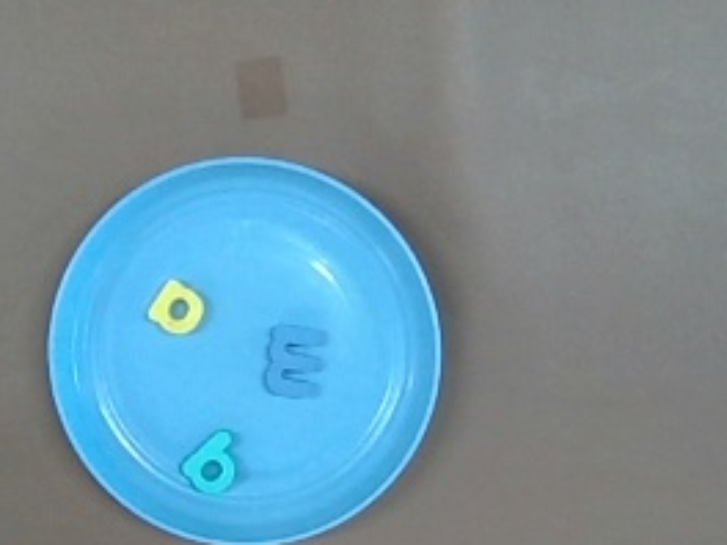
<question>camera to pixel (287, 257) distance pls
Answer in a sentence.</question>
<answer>Pixel (287, 257) is at a depth of 55.2 centimeters.</answer>
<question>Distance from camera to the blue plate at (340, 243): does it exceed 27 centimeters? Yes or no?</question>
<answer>yes</answer>
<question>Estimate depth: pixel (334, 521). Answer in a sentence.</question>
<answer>Pixel (334, 521) appears at a camera distance of 53.9 centimeters.</answer>
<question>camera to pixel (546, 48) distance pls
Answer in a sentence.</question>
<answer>Looking through the camera, pixel (546, 48) is about 56.4 centimeters away.</answer>
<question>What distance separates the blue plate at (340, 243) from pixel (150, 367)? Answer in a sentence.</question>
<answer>The direct distance between the blue plate at (340, 243) and pixel (150, 367) works out to 11.7 centimeters.</answer>
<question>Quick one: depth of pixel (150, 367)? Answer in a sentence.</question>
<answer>Pixel (150, 367) is at a depth of 54.8 centimeters.</answer>
